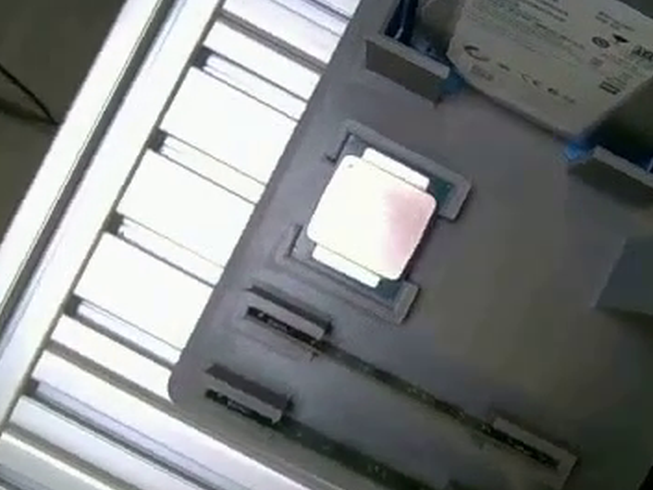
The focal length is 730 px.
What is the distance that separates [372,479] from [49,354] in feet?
0.49

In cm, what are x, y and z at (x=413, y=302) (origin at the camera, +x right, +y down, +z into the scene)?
(3.6, 2.4, 30.1)

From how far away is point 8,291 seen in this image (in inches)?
12.45

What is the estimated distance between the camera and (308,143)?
0.31m

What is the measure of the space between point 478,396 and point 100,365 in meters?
0.16

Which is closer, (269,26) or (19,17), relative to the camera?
(269,26)

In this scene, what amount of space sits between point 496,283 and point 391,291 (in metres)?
0.04

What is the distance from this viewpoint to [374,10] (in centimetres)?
30.7

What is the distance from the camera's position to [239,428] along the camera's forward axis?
29.8 centimetres

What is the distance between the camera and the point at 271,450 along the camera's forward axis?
0.30m

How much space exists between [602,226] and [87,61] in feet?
3.30

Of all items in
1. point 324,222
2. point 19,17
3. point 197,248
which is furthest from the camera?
point 19,17

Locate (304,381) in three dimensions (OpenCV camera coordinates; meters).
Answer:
(-0.009, 0.057, 0.302)

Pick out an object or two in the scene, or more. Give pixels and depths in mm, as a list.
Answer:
- hard drive [598,12]: 191 mm
- square silver chip [372,217]: 290 mm

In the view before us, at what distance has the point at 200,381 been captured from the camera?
0.929 feet

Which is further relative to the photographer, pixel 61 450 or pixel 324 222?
pixel 61 450

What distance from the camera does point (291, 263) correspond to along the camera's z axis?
11.53 inches

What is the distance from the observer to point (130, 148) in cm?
31.9
